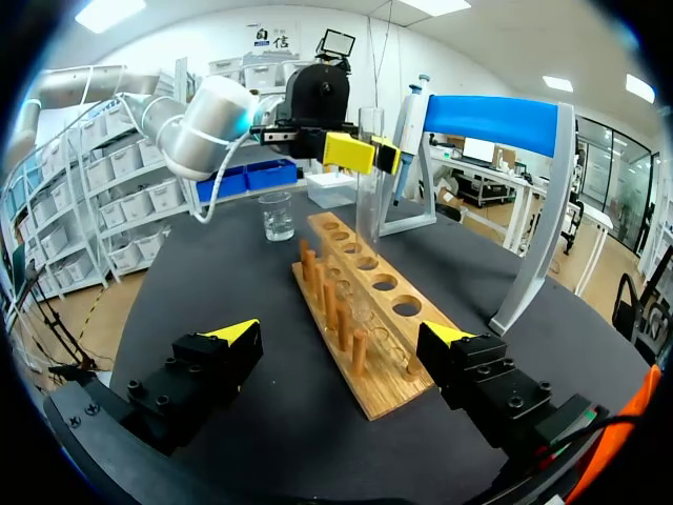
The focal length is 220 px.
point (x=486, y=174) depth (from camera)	1452 mm
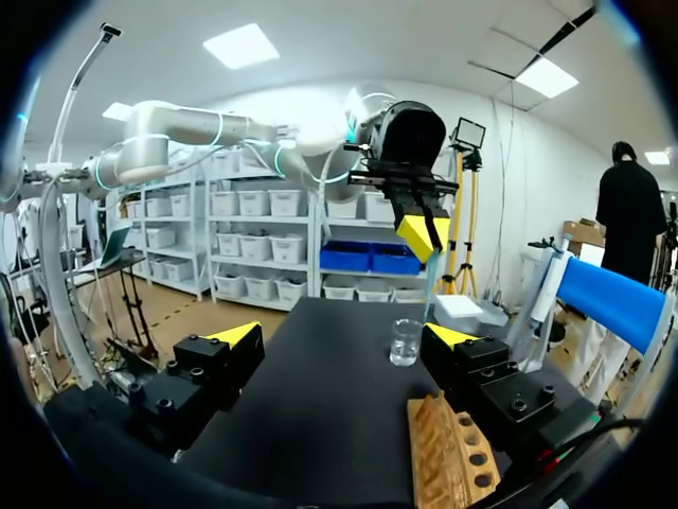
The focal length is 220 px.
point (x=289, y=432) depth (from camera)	235 mm
